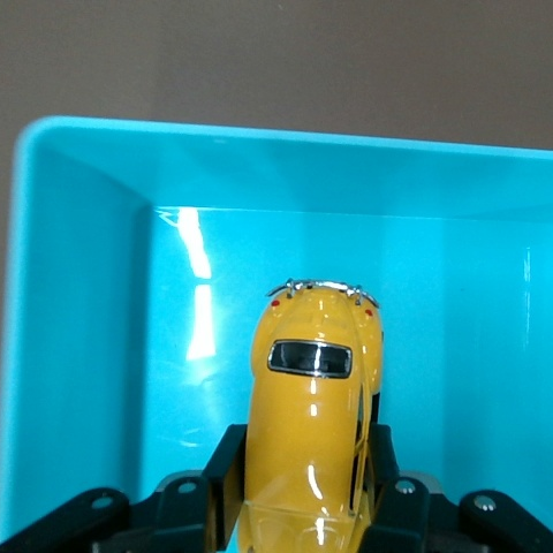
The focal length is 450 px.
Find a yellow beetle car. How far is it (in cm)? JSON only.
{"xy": [317, 346], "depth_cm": 14.3}
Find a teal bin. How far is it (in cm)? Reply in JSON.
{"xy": [532, 277], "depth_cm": 29.6}
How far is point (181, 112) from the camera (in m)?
0.278
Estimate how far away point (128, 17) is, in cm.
27.9
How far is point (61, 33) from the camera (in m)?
0.273
